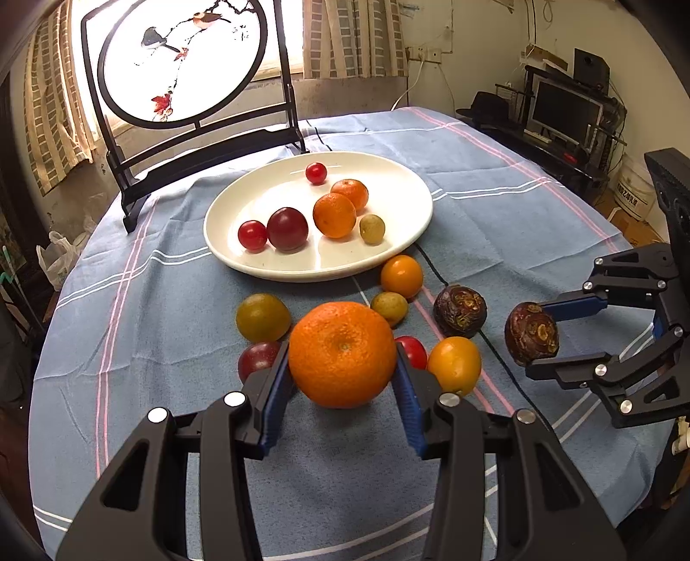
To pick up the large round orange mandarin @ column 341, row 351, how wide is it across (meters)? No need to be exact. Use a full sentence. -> Edge to edge, the large round orange mandarin @ column 341, row 351 spans 0.04 m.
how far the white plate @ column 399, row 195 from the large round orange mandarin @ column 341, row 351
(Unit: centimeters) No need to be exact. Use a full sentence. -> distance from the white plate @ column 399, row 195 to the large round orange mandarin @ column 341, row 351 is roughly 26 cm
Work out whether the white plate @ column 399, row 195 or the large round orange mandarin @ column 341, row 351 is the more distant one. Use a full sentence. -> Comparing how far the white plate @ column 399, row 195 and the large round orange mandarin @ column 341, row 351 are from the camera, the farther is the white plate.
